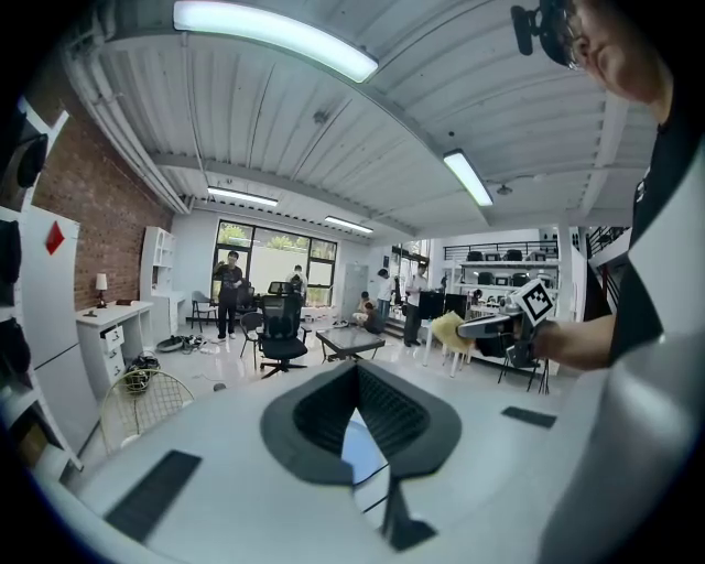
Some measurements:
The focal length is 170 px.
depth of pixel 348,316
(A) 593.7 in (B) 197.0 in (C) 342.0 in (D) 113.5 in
(B) 197.0 in
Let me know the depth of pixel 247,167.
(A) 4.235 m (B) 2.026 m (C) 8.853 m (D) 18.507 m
(B) 2.026 m
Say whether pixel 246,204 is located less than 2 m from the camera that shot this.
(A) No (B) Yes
(A) No
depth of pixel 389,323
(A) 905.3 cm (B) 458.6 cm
(B) 458.6 cm
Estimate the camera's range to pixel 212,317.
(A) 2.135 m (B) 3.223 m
(B) 3.223 m
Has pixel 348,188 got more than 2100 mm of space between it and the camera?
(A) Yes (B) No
(A) Yes
